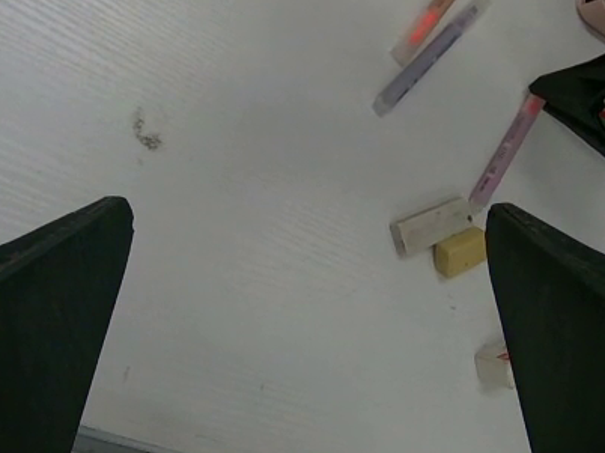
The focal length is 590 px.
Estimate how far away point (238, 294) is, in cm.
31.5
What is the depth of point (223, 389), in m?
0.306
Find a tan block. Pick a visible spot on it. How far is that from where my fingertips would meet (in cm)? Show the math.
Where the fingertips would meet: pixel (304, 211), depth ~ 14.9 cm
Tan block: pixel (461, 253), depth ~ 36.1 cm
Ahead = object depth - fingertip depth = 36.1 - 14.9 = 21.2 cm
Right of the fingertips ~ 8.8 cm
Down from the fingertips ~ 5.0 cm
Total distance = sqrt(ahead**2 + right**2 + down**2) = sqrt(21.2**2 + 8.8**2 + 5.0**2) = 23.5 cm
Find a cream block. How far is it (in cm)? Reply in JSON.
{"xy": [431, 223], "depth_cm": 36.2}
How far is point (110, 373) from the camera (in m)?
0.283
